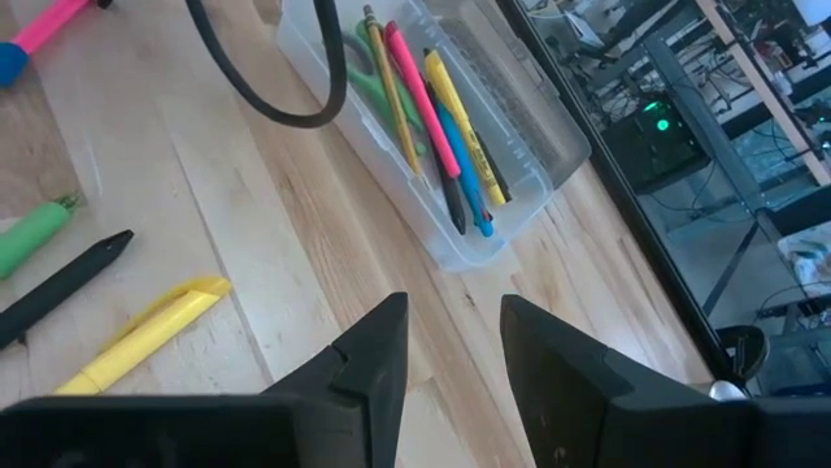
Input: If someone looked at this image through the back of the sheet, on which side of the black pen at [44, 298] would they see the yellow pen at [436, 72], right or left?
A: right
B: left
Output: B
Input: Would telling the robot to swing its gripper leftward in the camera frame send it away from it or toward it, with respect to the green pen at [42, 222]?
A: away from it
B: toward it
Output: B
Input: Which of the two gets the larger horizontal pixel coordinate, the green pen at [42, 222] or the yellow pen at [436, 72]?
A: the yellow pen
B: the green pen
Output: A
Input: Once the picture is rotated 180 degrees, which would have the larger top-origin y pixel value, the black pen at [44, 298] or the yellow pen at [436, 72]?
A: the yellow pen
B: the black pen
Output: A
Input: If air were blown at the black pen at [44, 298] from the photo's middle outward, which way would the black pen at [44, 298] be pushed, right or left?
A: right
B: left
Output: B
